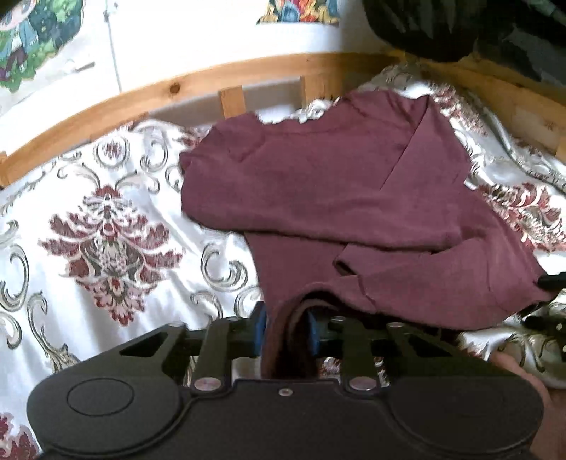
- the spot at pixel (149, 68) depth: 394 mm
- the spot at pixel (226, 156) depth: 389 mm
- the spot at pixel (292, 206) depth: 320 mm
